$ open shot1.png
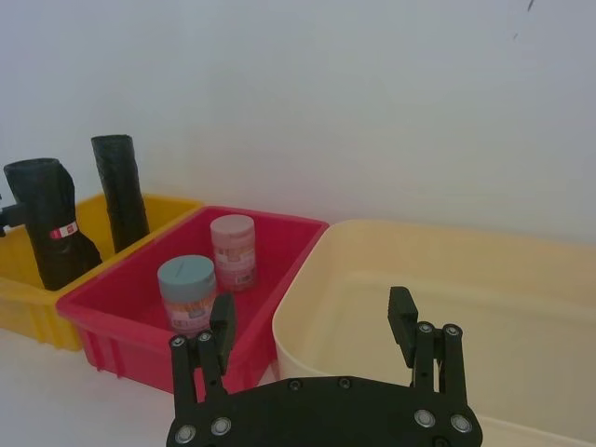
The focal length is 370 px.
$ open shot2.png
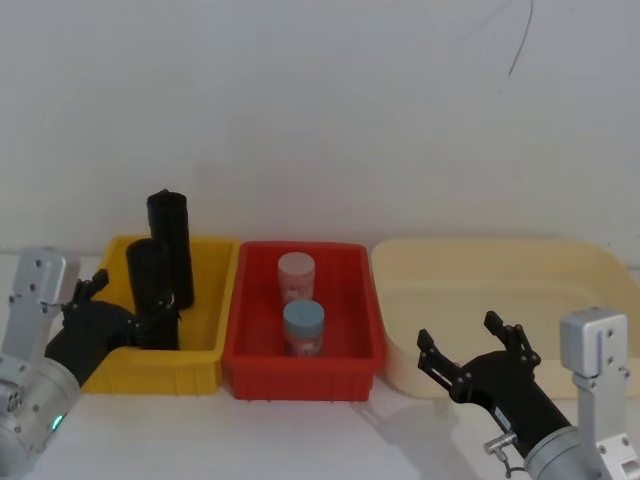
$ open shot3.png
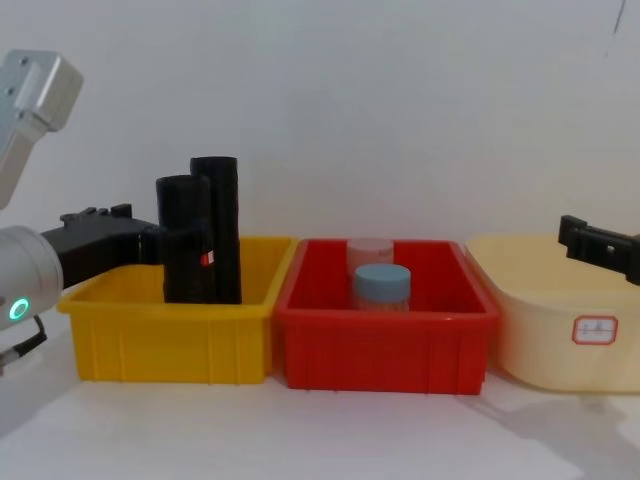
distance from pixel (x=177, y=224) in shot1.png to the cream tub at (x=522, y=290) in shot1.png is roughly 40.3 centimeters
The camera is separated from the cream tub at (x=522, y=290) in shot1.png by 40.2 centimeters.
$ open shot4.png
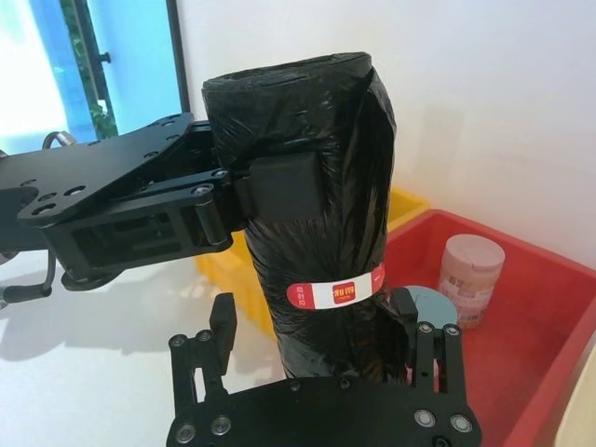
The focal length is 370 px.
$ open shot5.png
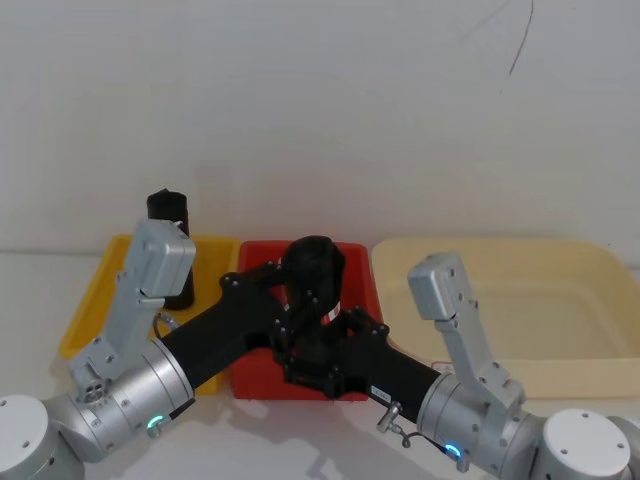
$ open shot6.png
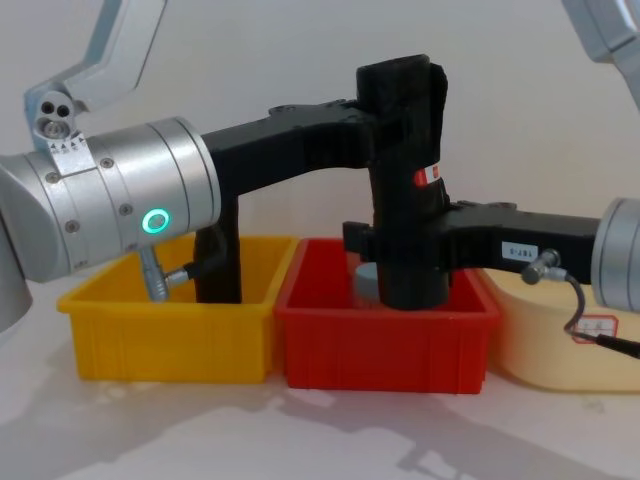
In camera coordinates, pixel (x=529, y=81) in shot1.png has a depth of 34.9 centimeters.
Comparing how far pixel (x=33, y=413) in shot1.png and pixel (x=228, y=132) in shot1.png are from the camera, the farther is pixel (x=228, y=132) in shot1.png.
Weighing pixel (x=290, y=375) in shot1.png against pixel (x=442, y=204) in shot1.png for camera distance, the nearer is pixel (x=290, y=375) in shot1.png.
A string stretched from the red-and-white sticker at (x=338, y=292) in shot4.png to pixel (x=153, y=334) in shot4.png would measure 28.2 centimeters.
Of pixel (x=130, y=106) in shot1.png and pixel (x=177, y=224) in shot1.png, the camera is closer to pixel (x=177, y=224) in shot1.png.
